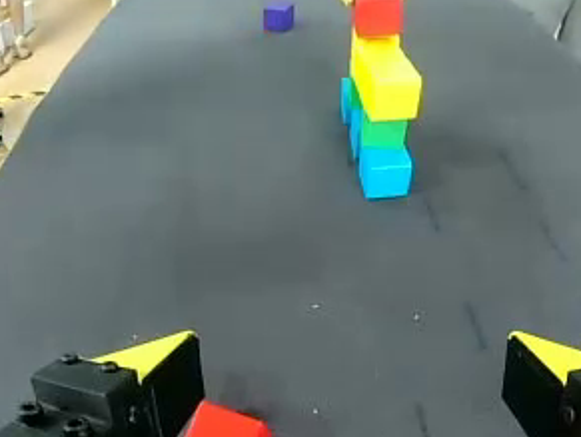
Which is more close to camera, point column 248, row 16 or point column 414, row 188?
point column 414, row 188
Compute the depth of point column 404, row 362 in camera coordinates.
8.4 inches
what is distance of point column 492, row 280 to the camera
9.5 inches
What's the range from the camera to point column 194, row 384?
4.4 inches
